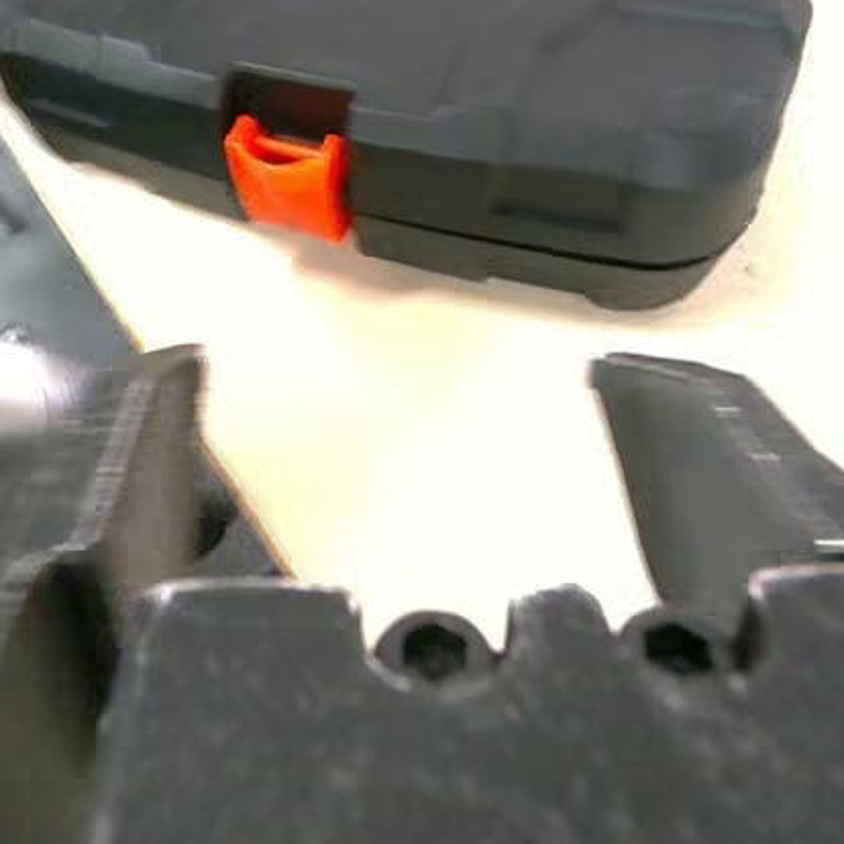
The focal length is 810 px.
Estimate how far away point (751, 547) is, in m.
0.07
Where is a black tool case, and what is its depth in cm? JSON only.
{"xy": [549, 54], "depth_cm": 19.3}
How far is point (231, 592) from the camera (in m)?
0.06
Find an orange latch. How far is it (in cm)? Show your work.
Pixel: (286, 180)
Edge pixels: (229, 165), (343, 190)
Size in pixels = sqrt((343 - 229)^2 + (190 - 165)^2) = 117 px
Real size ≈ 3.0 cm
Depth = focal length * real size / size in pixels = 810 * 3.0 / 117 = 20.8 cm
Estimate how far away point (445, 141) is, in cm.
18.6
